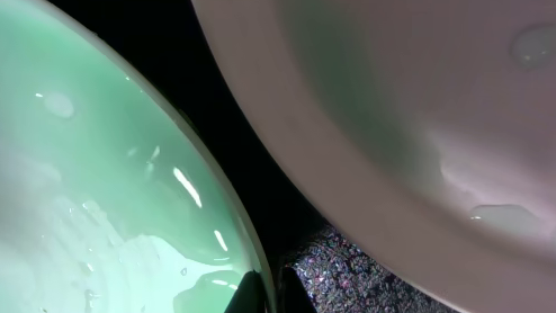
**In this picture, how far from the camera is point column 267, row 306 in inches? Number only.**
3.5

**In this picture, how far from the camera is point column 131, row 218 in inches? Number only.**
4.0

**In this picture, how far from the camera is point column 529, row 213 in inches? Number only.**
3.5

